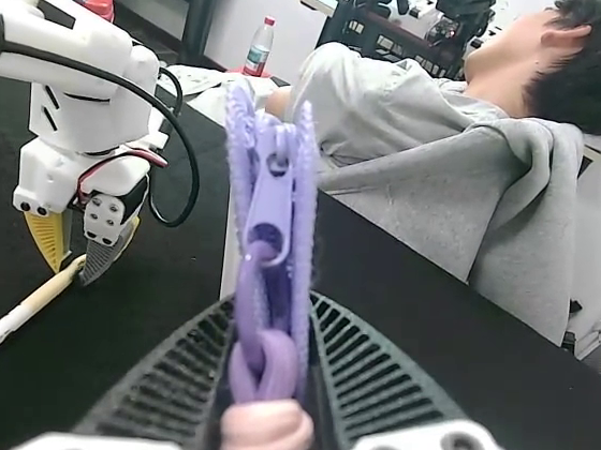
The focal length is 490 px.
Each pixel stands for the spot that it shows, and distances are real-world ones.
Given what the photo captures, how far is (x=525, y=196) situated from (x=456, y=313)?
16.0 centimetres

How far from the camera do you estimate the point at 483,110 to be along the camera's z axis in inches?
24.71

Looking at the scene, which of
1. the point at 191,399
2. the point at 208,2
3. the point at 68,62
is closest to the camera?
the point at 191,399

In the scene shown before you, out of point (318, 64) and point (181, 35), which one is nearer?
point (318, 64)

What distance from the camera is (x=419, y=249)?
0.569 m

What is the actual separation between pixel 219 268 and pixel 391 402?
1.055 feet

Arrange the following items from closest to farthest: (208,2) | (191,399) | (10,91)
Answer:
(191,399), (10,91), (208,2)

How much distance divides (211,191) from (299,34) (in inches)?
71.94

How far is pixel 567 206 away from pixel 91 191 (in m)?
0.478

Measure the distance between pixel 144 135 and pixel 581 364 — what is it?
450mm

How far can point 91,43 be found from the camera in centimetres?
24.2

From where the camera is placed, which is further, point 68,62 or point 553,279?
point 553,279

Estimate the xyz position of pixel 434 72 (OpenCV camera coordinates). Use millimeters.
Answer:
(316, -362, 1135)

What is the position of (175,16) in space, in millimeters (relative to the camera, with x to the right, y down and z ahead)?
(-605, -1011, 2345)

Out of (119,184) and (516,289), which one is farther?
(516,289)

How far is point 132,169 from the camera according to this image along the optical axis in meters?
0.309

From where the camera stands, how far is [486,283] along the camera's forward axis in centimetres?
57.6

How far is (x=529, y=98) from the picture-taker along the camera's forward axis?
63.6cm

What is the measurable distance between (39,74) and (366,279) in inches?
12.58

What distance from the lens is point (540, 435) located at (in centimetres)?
38.1

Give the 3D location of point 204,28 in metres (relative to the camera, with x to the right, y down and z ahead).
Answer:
(-0.454, -0.931, 2.285)

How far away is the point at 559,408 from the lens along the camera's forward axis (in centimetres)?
41.3

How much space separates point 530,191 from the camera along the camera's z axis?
51.6 cm
